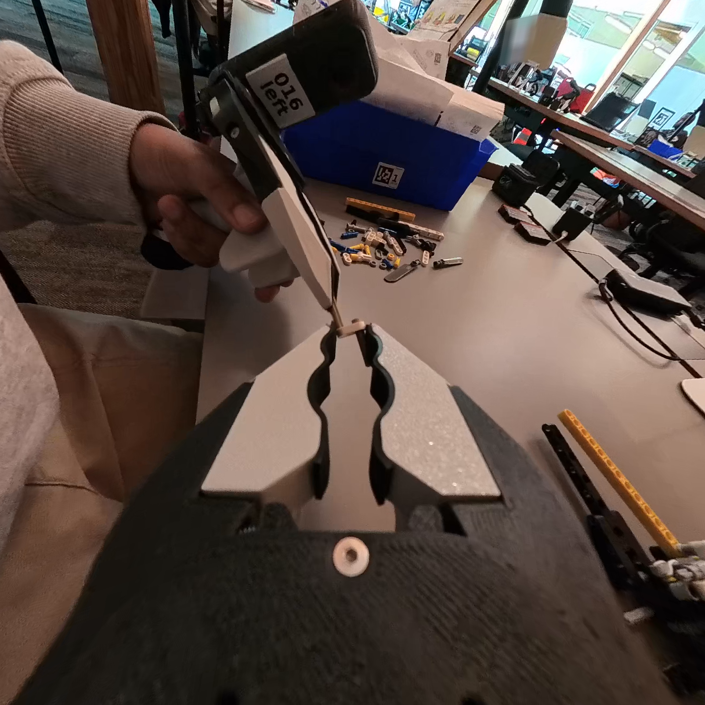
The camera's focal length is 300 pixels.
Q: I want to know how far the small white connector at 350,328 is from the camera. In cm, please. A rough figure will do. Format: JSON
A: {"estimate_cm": 15}
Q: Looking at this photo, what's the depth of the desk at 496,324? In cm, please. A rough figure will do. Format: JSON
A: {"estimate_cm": 33}
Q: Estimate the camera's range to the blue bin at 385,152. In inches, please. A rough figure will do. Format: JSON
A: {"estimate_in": 16}
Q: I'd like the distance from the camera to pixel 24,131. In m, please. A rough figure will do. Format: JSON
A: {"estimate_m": 0.17}
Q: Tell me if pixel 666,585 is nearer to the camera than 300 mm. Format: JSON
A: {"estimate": true}
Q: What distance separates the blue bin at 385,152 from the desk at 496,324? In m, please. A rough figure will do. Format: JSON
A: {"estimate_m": 0.28}
